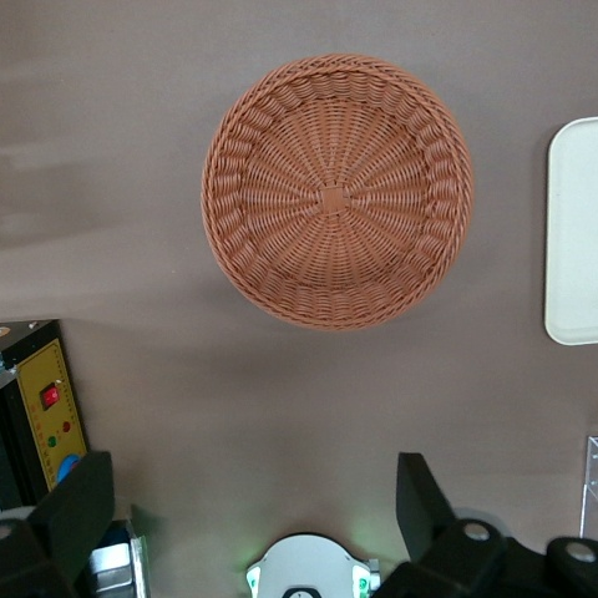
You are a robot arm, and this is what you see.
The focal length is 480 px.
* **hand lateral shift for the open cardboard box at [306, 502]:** Not found
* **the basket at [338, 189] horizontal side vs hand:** Right
